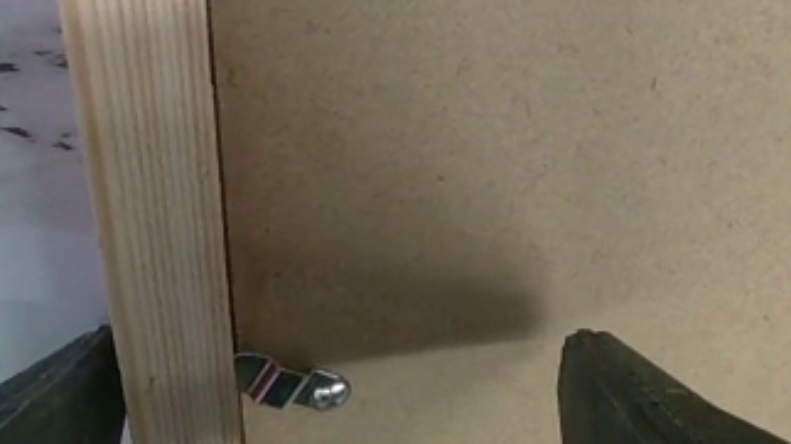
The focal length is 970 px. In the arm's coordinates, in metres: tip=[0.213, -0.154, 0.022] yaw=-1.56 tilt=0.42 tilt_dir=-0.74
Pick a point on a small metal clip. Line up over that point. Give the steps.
Small metal clip: pixel (271, 383)
Spot straight below the gripper: (338, 331)
Offset right in the image ≈ -0.011 m
Offset up in the image ≈ -0.007 m
Image right, in the arm's axes = (cos(yaw), sin(yaw)) = (cos(-1.56), sin(-1.56)) = (0.011, -1.000)
Image up, in the arm's axes = (-sin(yaw), cos(yaw)) = (1.000, 0.011)
Move = offset right × image right + offset up × image up = -0.011 × (0.011, -1.000) + (-0.007) × (1.000, 0.011) = (-0.007, 0.011) m
Target = tip + move = (0.213, -0.154) + (-0.007, 0.011) = (0.206, -0.143) m
Distance to move = √((-0.007)² + 0.011²) = 0.013 m
Lined up before moving (within 0.02 m)? 0.013 < 0.02, so yes
